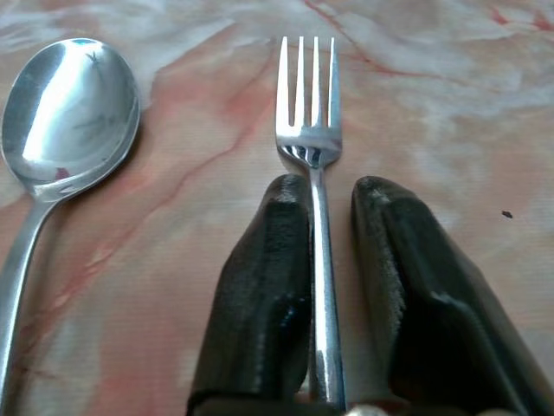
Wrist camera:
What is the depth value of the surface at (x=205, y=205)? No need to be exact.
Somewhere near 11cm.
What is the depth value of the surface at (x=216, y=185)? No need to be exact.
Somewhere near 11cm.
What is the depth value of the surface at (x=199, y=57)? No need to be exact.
Somewhere near 14cm.
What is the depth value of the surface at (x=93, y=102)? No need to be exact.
Somewhere near 13cm.
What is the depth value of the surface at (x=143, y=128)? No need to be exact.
Somewhere near 12cm.
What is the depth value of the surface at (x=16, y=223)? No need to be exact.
Somewhere near 10cm.
